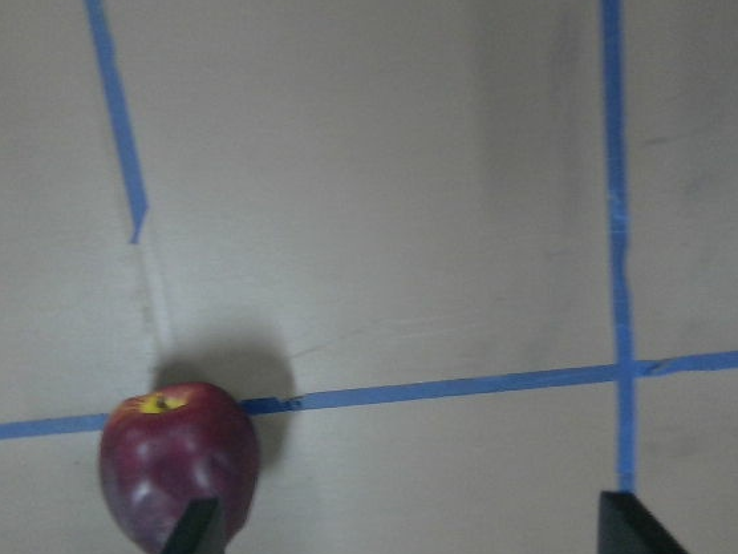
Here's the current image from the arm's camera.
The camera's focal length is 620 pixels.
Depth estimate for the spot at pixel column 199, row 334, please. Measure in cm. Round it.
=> That's 33 cm.
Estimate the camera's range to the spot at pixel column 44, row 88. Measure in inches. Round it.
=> The camera is 12 in from the spot at pixel column 44, row 88.
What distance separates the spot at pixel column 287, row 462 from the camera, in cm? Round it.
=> 35 cm, roughly.
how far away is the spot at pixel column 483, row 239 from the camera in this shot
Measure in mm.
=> I'd say 317 mm.
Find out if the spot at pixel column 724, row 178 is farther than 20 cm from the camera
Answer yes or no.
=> Yes
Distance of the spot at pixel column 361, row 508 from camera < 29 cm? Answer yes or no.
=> No
